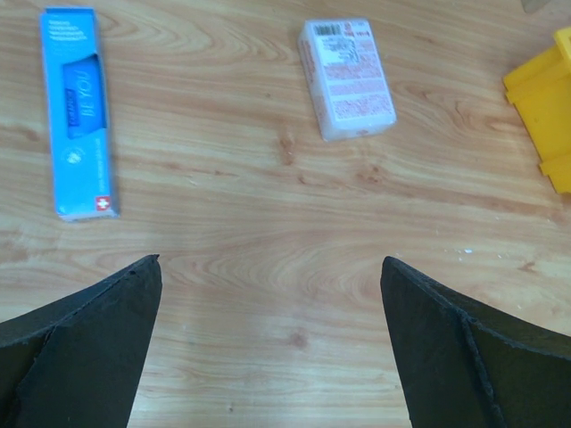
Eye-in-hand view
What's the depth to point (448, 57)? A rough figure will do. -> About 43 centimeters.
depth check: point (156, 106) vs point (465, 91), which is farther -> Point (465, 91).
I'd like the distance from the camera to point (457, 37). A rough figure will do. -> About 44 centimeters.
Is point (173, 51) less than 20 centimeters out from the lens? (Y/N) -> N.
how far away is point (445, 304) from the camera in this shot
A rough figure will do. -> About 10 centimeters.
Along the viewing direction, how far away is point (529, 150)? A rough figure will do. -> About 44 centimeters.
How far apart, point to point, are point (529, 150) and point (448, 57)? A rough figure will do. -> About 14 centimeters.
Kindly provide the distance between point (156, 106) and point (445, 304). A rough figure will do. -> About 30 centimeters.
